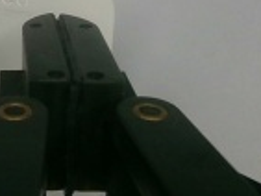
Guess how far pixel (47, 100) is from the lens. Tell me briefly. In camera coordinates, pixel (47, 100) has a depth of 8.1 cm.
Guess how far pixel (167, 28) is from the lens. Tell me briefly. In camera coordinates, pixel (167, 28) has a depth of 16.8 cm.
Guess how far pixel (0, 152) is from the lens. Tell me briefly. In camera coordinates, pixel (0, 152) has a depth of 6.3 cm.
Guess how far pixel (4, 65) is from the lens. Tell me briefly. In camera coordinates, pixel (4, 65) has a depth of 12.1 cm.
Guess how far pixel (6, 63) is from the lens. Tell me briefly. In camera coordinates, pixel (6, 63) has a depth of 12.1 cm.
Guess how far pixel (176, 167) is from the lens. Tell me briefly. In camera coordinates, pixel (176, 167) has a depth of 6.7 cm.
